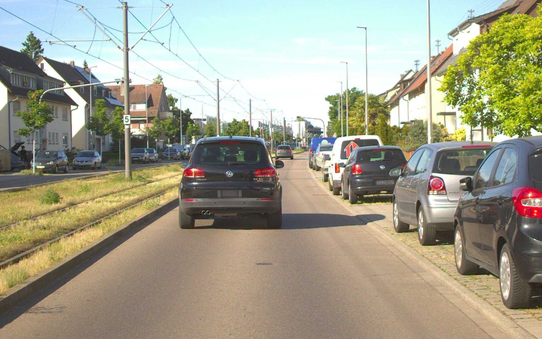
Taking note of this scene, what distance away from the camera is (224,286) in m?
11.5

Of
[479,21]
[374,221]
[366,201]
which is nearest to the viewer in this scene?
[374,221]

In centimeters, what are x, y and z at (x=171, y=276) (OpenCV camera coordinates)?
(-113, 121, 1234)

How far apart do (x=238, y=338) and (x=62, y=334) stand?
4.61ft

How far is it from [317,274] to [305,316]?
9.18ft

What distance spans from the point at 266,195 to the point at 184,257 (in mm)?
4331

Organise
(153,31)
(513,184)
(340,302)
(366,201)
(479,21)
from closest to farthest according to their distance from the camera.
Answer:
1. (513,184)
2. (340,302)
3. (366,201)
4. (153,31)
5. (479,21)

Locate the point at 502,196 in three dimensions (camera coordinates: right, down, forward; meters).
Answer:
(2.16, 0.25, 10.09)

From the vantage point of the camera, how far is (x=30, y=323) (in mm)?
9170

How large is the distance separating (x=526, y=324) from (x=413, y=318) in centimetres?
101

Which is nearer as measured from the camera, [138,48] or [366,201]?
[366,201]

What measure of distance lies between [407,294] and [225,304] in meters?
1.85

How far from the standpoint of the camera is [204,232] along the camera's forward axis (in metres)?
18.3

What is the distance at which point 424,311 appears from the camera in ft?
32.2

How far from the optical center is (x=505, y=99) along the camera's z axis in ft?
97.6

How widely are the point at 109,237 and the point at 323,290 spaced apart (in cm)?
618

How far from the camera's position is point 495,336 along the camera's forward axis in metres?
8.58

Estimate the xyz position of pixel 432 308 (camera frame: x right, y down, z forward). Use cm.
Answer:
(151, 129, 1014)

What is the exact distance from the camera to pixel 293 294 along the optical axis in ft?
36.0

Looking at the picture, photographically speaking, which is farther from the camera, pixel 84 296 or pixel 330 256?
pixel 330 256

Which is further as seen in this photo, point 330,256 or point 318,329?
point 330,256

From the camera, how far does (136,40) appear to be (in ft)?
143

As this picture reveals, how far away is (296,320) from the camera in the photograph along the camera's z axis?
9.33 m
